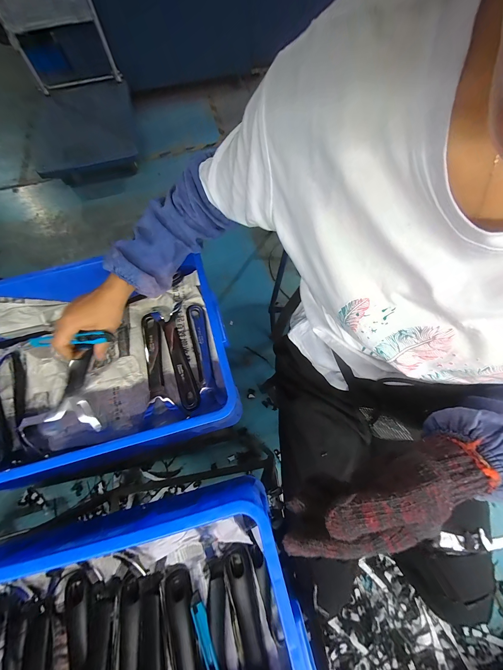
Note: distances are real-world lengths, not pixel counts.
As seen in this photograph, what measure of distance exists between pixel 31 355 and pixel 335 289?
0.557 metres

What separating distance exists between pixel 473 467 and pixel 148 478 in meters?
1.012

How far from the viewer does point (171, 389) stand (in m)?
0.468

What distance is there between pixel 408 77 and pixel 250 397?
998 millimetres

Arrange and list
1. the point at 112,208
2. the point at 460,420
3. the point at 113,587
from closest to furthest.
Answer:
the point at 460,420 → the point at 113,587 → the point at 112,208

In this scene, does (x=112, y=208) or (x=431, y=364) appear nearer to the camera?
(x=431, y=364)

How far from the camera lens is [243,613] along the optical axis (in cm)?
36.7

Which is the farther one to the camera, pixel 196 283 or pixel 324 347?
pixel 196 283

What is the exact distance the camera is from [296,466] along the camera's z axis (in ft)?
1.449

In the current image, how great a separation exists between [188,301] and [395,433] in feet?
1.403

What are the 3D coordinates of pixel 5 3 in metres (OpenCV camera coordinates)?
(-1.252, -1.691, 1.291)

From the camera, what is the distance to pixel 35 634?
0.379 meters

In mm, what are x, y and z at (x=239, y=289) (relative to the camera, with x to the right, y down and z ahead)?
(-61, -226, 1260)

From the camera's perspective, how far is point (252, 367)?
1.097 metres

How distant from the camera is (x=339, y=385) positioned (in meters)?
0.415

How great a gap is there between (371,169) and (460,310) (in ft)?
0.425

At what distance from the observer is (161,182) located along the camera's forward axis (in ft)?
5.160

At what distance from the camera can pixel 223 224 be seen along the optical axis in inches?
15.17

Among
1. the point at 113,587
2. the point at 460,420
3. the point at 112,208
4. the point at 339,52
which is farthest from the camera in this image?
the point at 112,208

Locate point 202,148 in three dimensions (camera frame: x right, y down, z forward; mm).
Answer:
(-313, -1184, 1608)

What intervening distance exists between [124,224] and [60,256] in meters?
0.372

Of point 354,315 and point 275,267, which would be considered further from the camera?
point 275,267

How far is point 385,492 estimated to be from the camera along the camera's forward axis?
0.208 m
